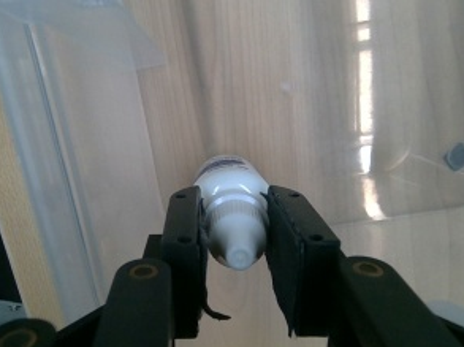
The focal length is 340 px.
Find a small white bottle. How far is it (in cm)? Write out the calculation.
Position in the image: (230, 197)
Endpoints: (206, 218), (266, 205)
Size in pixels = sqrt((266 - 206)^2 + (218 - 205)^2) = 61 px
Actual size: about 1.8 cm
Depth = focal length * actual size / size in pixels = 340 * 1.8 / 61 = 10.0 cm
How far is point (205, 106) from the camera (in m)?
0.163
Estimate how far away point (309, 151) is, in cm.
16.7
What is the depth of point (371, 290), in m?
0.062
